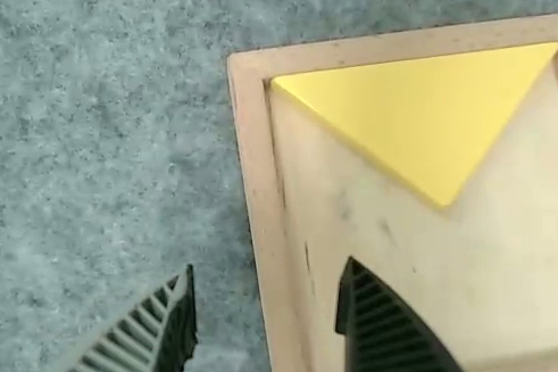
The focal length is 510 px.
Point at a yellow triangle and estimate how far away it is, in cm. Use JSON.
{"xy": [426, 118], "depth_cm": 16.5}
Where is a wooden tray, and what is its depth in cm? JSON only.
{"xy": [505, 272], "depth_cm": 16.9}
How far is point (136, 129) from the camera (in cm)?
17.0
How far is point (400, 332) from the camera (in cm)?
10.2
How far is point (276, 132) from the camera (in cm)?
17.0
